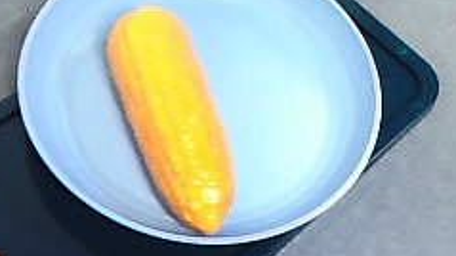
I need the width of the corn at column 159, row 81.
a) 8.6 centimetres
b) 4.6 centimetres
b
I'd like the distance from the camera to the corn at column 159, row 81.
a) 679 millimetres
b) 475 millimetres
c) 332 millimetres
b
